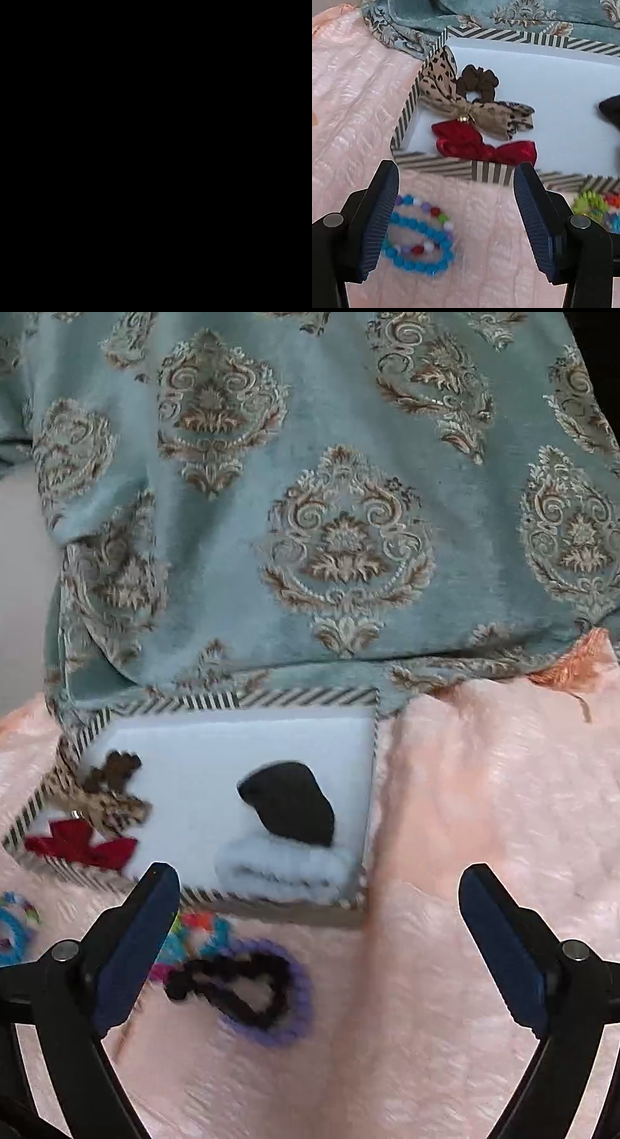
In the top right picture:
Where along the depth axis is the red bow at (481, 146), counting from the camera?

26.7 centimetres

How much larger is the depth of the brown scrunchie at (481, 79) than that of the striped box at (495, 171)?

8.9 centimetres

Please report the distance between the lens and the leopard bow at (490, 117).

29.1 centimetres

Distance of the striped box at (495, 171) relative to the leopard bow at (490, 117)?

7.2 centimetres

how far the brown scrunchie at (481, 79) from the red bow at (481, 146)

10.7 centimetres

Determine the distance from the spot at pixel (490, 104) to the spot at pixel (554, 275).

24.0 centimetres

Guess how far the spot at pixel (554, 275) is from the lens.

7.1 centimetres

